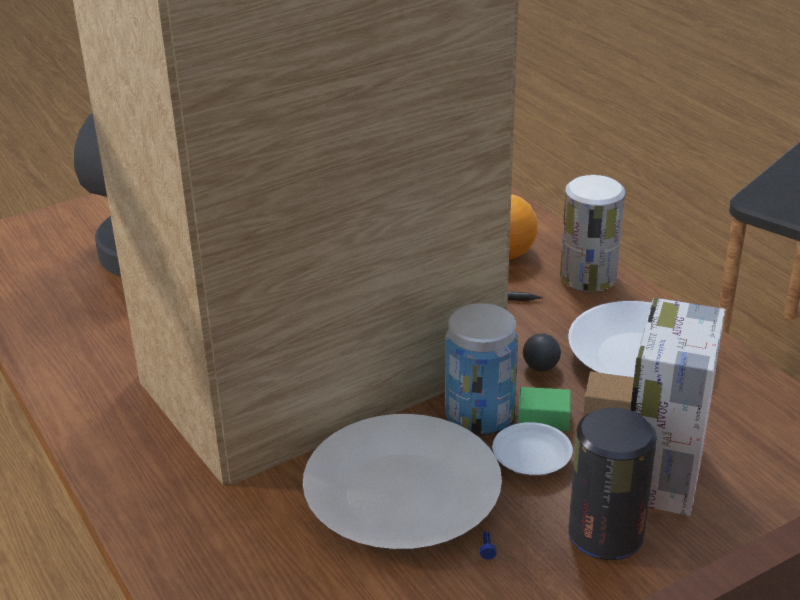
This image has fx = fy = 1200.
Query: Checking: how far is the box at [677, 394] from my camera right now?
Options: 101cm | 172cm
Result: 101cm
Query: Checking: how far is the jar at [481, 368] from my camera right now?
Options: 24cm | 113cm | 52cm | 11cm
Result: 113cm
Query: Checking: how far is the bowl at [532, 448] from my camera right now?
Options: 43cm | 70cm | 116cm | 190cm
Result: 116cm
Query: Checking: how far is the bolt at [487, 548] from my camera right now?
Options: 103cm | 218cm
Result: 103cm
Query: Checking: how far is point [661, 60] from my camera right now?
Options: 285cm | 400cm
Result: 400cm
